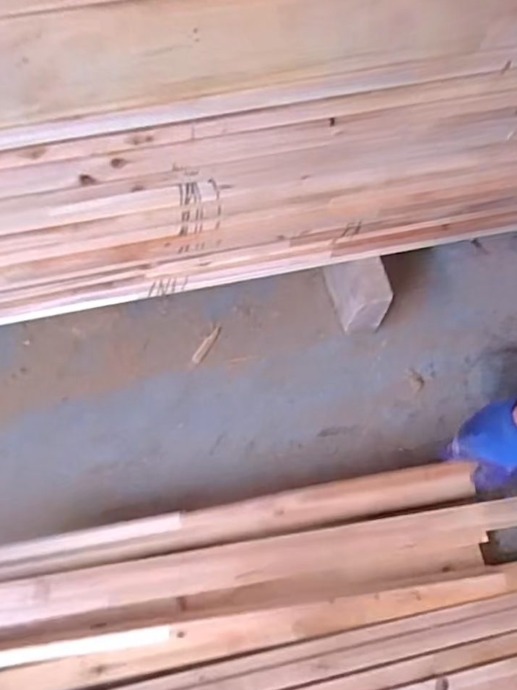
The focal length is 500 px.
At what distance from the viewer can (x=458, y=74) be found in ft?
1.557

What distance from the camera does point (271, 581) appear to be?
603 mm

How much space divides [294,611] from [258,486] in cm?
16.3

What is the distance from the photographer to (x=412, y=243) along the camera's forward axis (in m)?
0.738

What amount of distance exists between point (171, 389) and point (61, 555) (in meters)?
0.271

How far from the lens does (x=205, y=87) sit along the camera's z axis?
41.5 centimetres

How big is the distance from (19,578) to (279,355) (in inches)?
18.18

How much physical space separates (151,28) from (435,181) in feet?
1.137

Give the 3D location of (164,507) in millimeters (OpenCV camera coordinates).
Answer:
(-128, 222, 655)

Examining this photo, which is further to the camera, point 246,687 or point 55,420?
point 55,420

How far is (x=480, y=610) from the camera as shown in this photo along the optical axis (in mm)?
624

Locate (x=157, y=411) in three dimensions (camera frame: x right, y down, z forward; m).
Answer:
(-0.152, 0.102, 0.723)

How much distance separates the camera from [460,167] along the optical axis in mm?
597

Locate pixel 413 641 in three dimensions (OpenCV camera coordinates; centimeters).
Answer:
(18.5, 36.3, 60.2)

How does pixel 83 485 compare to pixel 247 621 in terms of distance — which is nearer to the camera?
pixel 247 621

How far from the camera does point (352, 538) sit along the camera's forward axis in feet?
1.991

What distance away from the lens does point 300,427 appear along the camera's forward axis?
0.725 metres

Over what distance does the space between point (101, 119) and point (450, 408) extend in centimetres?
60.0

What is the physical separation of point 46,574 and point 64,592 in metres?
0.030

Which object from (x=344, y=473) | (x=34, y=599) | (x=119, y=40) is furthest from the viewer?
(x=344, y=473)

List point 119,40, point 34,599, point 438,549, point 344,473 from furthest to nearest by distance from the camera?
point 344,473 → point 438,549 → point 34,599 → point 119,40

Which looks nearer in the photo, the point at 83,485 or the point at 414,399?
the point at 83,485

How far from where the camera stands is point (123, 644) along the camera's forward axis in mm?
549
